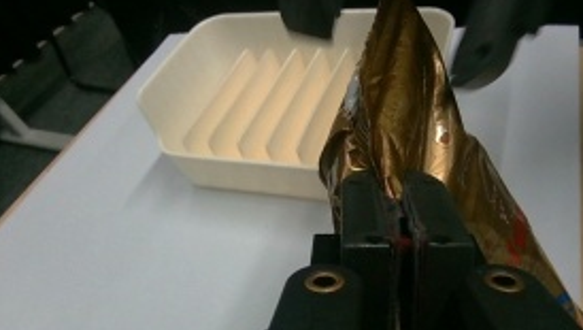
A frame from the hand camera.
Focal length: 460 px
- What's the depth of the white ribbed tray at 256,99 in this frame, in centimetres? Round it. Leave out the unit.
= 40
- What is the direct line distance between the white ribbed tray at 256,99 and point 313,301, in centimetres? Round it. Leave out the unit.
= 34
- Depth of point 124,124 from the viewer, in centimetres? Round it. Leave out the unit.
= 53
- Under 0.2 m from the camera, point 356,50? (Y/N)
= N.
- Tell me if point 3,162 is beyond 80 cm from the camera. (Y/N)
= Y.
